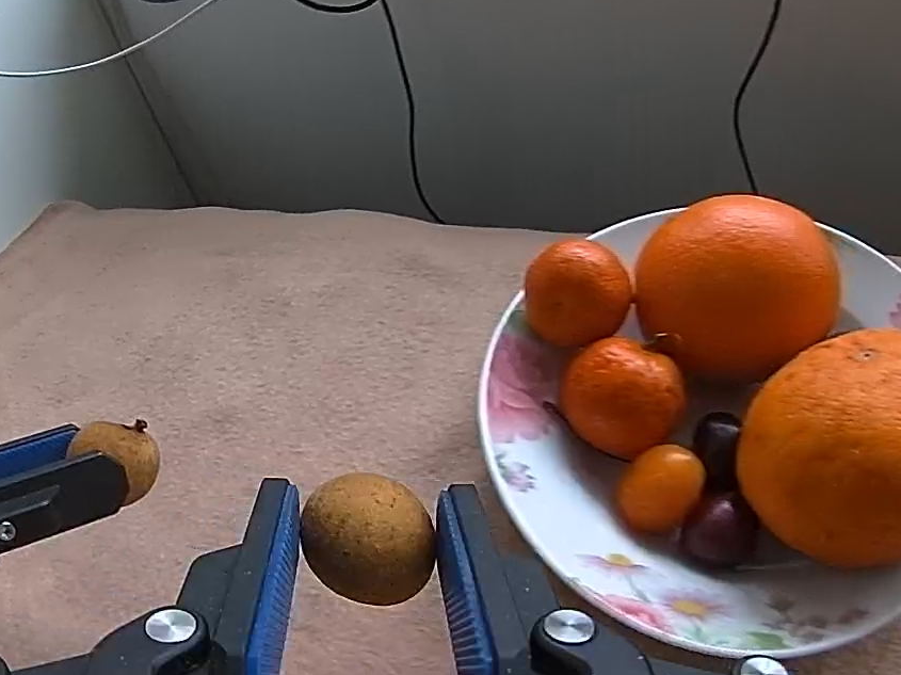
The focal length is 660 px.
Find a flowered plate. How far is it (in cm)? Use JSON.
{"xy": [784, 607], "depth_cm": 13.7}
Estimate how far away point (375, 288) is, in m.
0.306
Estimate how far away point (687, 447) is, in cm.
19.0
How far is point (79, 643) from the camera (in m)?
0.212
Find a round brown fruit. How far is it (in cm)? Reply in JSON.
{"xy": [369, 540], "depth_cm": 11.6}
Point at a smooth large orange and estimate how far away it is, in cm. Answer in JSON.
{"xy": [737, 280], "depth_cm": 17.7}
